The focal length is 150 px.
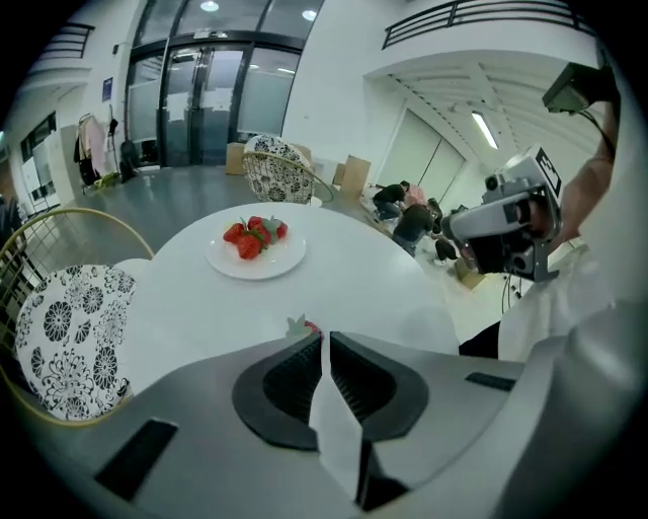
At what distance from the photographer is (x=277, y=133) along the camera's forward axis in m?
2.387

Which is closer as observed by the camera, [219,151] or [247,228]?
[247,228]

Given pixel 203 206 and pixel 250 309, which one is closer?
pixel 250 309

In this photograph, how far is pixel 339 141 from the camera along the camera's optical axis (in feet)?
8.579

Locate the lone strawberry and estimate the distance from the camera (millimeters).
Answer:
[303,327], 143 millimeters

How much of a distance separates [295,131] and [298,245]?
10.407ft

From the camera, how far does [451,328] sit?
7.87 inches

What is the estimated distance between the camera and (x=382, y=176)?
135.54 inches

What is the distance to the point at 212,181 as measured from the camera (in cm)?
195.9

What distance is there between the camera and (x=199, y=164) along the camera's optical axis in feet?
7.549

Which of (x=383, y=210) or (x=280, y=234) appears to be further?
(x=383, y=210)

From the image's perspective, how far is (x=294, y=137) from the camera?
2.380 m

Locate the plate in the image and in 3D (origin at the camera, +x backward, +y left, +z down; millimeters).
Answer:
[257,262], at (-195, 91, 3)

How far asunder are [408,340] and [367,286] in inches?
3.74

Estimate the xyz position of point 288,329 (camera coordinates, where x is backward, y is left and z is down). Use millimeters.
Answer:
(-146, 38, 72)

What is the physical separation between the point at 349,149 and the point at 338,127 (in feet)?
1.680

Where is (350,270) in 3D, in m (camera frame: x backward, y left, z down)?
(-0.243, -0.040, 0.016)

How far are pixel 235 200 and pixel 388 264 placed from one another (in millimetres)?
2119

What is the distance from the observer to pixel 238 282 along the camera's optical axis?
0.559ft
